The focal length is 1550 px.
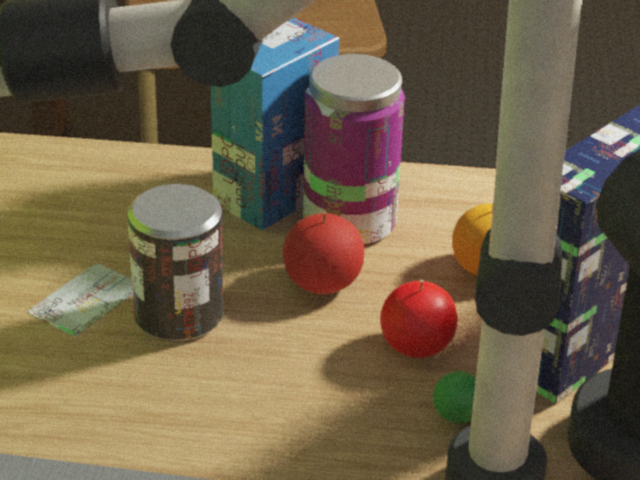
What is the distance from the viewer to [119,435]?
1172mm

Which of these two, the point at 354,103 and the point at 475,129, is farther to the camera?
the point at 475,129

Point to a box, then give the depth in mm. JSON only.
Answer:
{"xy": [266, 126], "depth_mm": 1333}

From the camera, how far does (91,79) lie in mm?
991

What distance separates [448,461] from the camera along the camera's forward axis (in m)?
1.12

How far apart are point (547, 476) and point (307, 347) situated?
9.03 inches

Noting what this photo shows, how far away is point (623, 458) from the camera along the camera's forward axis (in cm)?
111.5

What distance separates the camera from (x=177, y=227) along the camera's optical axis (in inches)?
47.42

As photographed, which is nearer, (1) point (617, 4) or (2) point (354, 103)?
(2) point (354, 103)

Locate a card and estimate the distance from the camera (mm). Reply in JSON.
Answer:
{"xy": [84, 299], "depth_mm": 1305}

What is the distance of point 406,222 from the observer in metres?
1.41

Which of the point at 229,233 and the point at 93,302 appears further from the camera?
the point at 229,233

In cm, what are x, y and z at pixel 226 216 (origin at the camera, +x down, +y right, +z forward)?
(-2.1, -8.5, 141.1)

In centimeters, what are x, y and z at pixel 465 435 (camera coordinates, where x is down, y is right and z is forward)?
(14.2, 10.6, 113.0)

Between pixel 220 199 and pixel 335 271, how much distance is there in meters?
0.18

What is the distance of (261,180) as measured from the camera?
136.2 centimetres

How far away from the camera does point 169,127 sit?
128.45 inches

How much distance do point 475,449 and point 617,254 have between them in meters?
0.19

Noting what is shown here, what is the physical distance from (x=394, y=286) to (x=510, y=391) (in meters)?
0.29
